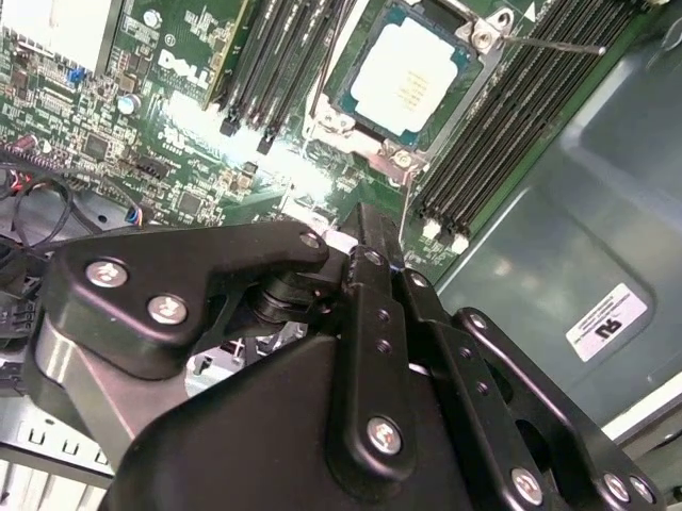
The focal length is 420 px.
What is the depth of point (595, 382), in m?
0.151
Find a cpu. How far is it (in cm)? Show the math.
Pixel: (415, 73)
Edge pixels: (367, 55), (441, 100)
Span in pixels = √((441 − 367)² + (100 − 55)²) = 87 px
Real span ≈ 4.4 cm
Distance = focal length × real span ÷ span in pixels = 420 × 4.4 ÷ 87 = 21.2 cm
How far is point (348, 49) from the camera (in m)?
0.211
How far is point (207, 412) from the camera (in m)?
0.060
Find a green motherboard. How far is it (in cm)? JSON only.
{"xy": [192, 161], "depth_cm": 24.3}
